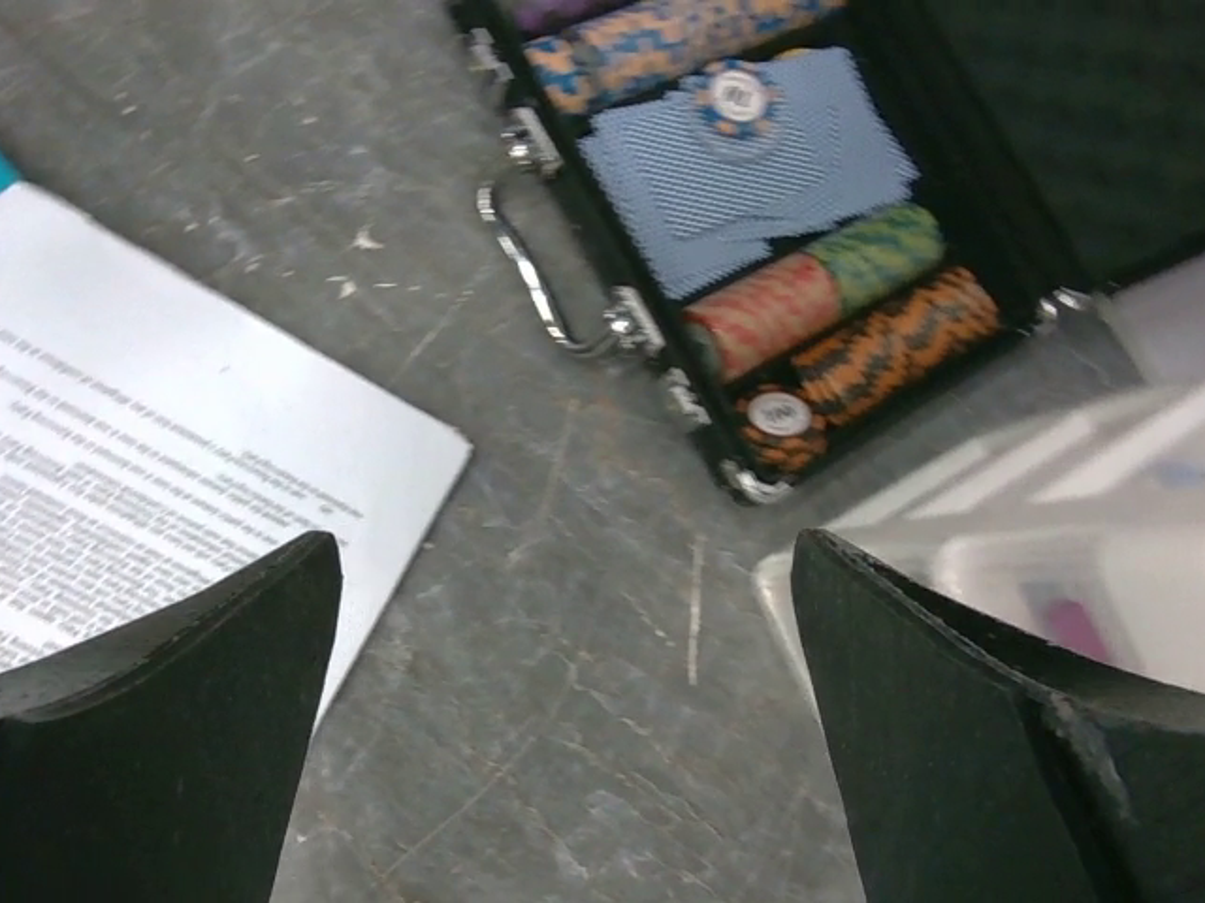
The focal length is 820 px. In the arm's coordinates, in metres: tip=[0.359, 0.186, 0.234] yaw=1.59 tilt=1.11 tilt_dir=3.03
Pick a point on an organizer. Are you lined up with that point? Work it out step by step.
Organizer: at (1096, 132)
Going straight down, the gripper lands at: (441, 589)
Error right in the image ≈ 0.299 m
Error up in the image ≈ 0.218 m
Image right, in the arm's axes = (cos(yaw), sin(yaw)) = (cos(1.59), sin(1.59)) = (-0.019, 1.000)
Image up, in the arm's axes = (-sin(yaw), cos(yaw)) = (-1.000, -0.019)
Move = error right · image right + error up · image up = 0.299 · (-0.019, 1.000) + 0.218 · (-1.000, -0.019) = (-0.224, 0.295) m
Target = tip + move = (0.359, 0.186) + (-0.224, 0.295) = (0.135, 0.481) m
Distance to move = √((-0.224)² + 0.295²) = 0.370 m
Lined up (within 0.02 m)? 0.370 ≥ 0.02, so no
